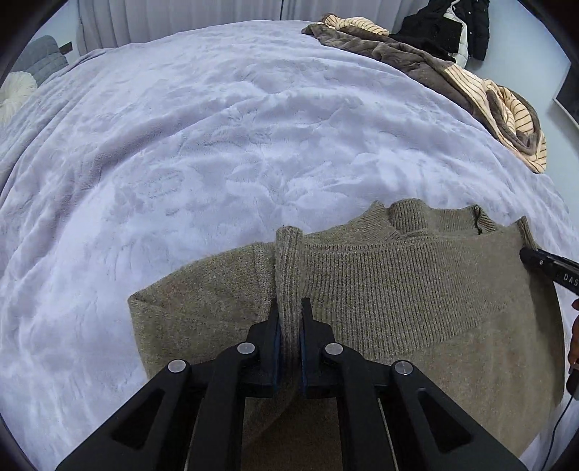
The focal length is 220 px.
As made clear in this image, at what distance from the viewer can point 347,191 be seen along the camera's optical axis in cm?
17.2

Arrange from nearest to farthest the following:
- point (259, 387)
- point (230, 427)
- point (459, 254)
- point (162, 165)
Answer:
point (230, 427), point (259, 387), point (459, 254), point (162, 165)

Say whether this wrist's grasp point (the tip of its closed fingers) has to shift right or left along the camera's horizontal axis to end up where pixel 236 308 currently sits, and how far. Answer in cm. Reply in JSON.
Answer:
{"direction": "left", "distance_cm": 2.9}

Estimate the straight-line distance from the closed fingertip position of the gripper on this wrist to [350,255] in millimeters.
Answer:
48

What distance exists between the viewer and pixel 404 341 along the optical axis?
111 millimetres

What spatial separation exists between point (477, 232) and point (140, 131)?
370mm

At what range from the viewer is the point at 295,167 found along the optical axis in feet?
0.587

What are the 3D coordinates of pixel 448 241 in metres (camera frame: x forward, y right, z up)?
(0.143, 0.122, 0.004)

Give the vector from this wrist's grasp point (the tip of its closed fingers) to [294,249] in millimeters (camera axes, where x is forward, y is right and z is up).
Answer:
(3, 2, 33)

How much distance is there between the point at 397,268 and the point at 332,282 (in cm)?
4.6

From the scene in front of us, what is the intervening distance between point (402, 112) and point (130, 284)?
1.123 ft

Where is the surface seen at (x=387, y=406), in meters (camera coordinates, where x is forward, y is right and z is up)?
(0.058, 0.034, -0.056)

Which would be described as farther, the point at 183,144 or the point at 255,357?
the point at 183,144

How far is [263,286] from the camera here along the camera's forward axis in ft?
0.393

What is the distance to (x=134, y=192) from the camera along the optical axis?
159mm

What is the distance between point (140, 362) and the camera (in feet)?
0.366

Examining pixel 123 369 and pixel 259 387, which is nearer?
pixel 259 387

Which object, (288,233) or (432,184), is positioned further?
(432,184)

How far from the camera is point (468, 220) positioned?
0.547ft

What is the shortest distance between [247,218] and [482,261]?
0.199 metres

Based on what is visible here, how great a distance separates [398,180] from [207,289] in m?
0.179

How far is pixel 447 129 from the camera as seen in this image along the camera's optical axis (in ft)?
0.737

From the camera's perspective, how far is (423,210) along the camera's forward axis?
150mm

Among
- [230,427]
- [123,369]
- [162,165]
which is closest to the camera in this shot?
[230,427]

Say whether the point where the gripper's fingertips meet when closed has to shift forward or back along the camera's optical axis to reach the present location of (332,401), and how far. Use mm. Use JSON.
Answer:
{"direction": "back", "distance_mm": 37}

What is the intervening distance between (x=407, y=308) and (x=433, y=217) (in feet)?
0.276

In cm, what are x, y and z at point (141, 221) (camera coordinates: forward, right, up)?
(15.0, -12.0, 2.0)
